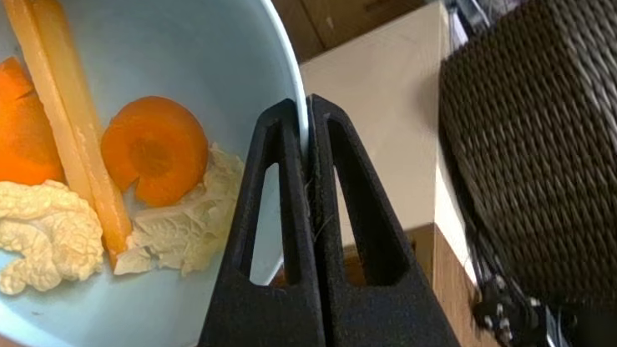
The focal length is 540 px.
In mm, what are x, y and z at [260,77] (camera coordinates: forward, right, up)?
(145, -13, 27)

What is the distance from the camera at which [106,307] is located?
16.1 centimetres

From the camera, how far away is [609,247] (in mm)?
550

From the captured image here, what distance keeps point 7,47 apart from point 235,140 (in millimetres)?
79

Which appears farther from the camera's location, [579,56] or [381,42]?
[381,42]

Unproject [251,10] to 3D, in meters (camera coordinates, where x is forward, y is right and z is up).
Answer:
(0.130, -0.014, 0.041)

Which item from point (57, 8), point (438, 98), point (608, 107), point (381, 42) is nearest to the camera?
point (57, 8)

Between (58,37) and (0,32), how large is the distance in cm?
1.9

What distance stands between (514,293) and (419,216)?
0.494 feet

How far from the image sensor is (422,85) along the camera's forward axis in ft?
2.421

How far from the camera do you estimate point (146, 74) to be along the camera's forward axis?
17.0cm

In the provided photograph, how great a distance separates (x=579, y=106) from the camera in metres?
0.528

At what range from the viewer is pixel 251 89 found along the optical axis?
0.152 m

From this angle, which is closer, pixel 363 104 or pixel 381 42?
pixel 363 104

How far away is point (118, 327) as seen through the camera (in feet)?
0.512

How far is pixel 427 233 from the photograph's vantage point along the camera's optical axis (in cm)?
51.6

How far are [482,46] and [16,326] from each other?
58.0 centimetres
